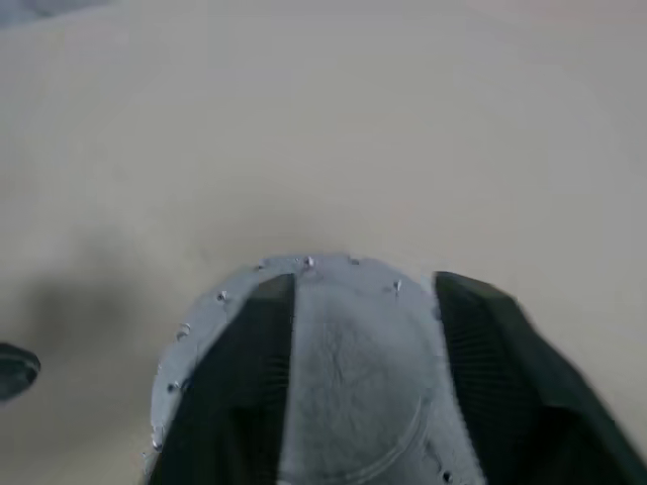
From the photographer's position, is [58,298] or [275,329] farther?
[58,298]

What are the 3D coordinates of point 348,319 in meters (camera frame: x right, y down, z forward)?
(0.008, 0.020, 0.103)

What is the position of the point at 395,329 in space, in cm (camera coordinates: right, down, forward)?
(1.9, 2.2, 9.9)

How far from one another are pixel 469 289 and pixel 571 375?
0.096 feet

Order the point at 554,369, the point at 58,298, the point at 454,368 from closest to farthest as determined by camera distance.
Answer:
the point at 554,369 → the point at 454,368 → the point at 58,298

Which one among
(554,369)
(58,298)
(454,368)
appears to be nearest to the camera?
(554,369)

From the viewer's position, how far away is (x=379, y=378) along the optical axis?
9.4 centimetres

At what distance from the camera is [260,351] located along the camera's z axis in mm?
71

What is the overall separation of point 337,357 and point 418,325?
0.83 inches

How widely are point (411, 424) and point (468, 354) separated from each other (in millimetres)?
21

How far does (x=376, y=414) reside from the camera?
9.1 centimetres

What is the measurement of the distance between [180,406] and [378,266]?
66 millimetres

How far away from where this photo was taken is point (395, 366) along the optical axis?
0.094 meters

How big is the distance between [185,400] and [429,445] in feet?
0.185

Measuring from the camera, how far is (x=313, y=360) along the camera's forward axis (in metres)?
0.096

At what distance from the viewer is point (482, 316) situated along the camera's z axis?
3.12 inches

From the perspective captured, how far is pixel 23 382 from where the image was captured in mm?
103

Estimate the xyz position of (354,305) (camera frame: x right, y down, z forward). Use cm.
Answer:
(0.9, 1.7, 10.5)

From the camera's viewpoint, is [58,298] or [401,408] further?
[58,298]

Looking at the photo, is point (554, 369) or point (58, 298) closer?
point (554, 369)

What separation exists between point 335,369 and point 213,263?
0.112 meters

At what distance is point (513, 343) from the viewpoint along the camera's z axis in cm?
6.9

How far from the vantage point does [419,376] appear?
91mm
